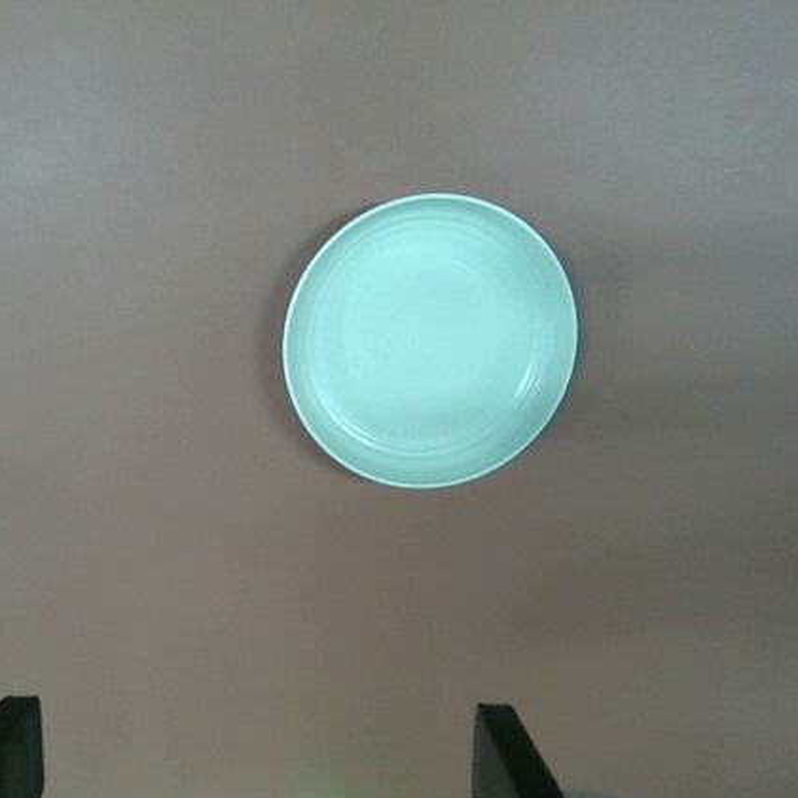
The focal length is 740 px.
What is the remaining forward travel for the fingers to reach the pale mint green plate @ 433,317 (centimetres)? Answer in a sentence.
Along the gripper's pointing direction, the pale mint green plate @ 433,317 lies ahead of the fingertips by 35.9 cm.
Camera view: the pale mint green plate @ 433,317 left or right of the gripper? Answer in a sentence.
The side of the gripper that the pale mint green plate @ 433,317 is on is the right.
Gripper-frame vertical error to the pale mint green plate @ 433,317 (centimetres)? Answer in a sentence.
The gripper's vertical error to the pale mint green plate @ 433,317, expressed in its own frame, is 13.2 cm up.
